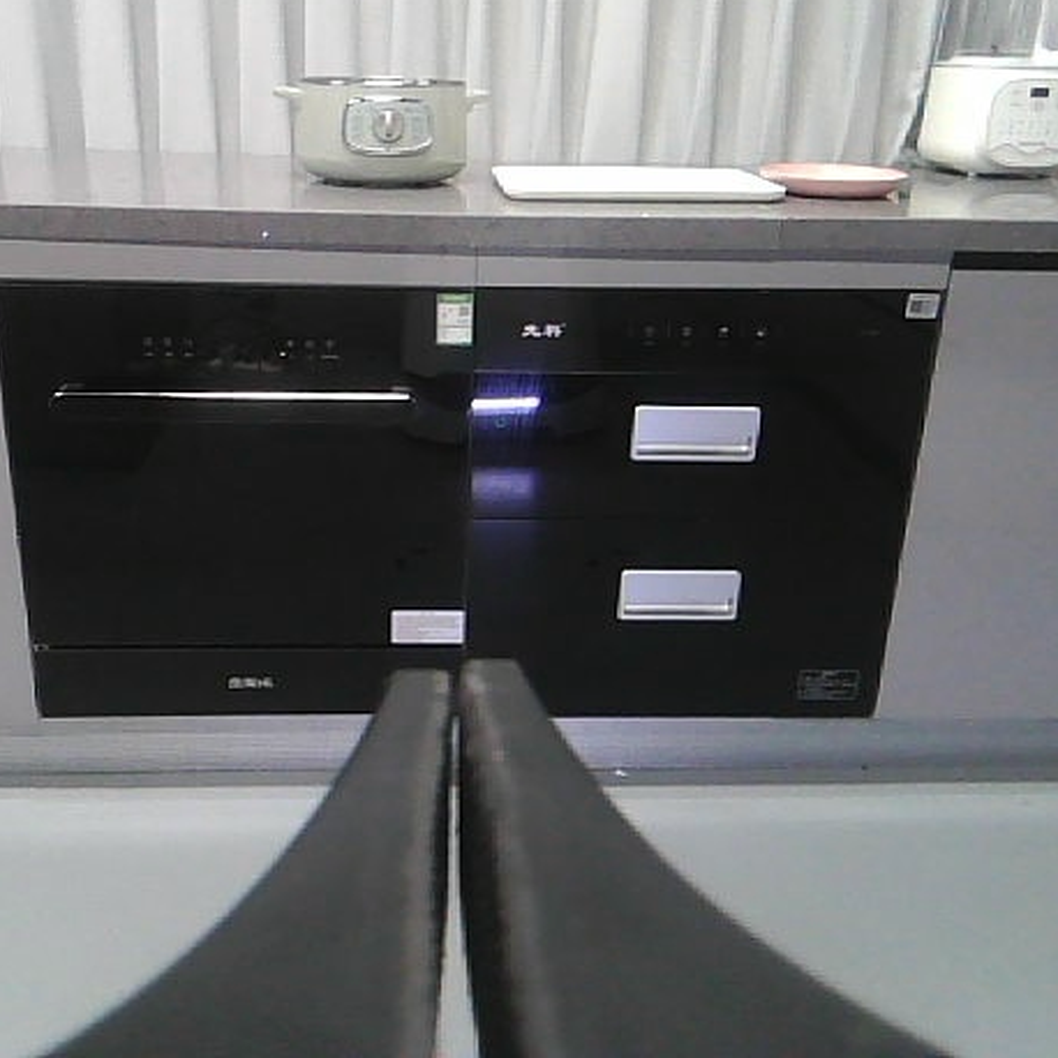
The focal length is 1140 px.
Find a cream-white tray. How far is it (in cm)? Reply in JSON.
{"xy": [636, 183], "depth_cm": 157.2}
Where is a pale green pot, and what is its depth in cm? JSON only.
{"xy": [382, 128], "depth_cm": 151.0}
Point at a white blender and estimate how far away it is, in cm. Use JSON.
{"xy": [1001, 65], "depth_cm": 175.0}
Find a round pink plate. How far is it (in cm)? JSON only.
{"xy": [835, 181], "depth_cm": 152.8}
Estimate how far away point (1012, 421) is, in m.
1.492
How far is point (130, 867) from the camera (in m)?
1.480
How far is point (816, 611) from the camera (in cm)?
159.0
